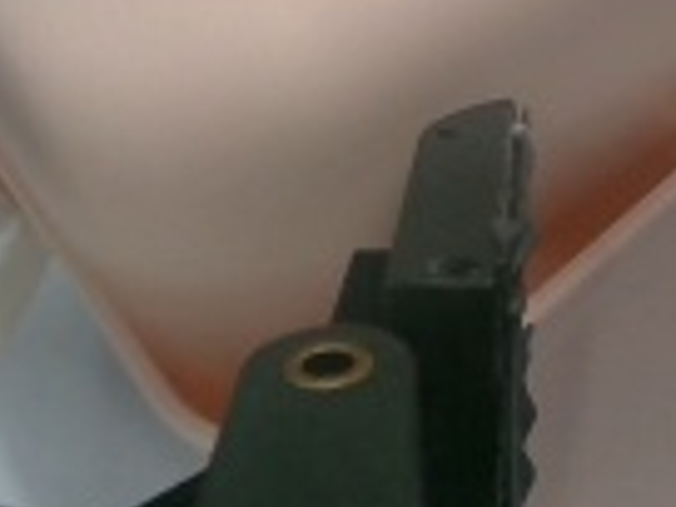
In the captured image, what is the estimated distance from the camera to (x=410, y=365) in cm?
7.2

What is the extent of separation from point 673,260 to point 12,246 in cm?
10.7

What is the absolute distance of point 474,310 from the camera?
0.075m

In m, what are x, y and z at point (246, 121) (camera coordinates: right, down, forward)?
(-0.010, -0.015, 0.122)

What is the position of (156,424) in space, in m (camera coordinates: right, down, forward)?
(-0.046, 0.044, 0.306)

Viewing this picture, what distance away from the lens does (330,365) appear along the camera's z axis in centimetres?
7.4

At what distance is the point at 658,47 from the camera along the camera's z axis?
133 millimetres

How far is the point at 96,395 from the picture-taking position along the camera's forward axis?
0.318 metres

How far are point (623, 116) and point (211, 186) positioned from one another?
5.0 centimetres

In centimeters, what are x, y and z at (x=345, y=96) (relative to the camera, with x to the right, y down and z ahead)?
(0.1, -1.5, 10.4)

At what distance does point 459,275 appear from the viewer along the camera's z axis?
7.6 cm

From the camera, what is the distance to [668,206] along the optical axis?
132 mm

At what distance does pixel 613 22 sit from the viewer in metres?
0.127

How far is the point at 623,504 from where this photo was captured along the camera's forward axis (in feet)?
0.592

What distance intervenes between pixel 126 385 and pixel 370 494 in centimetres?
26.3
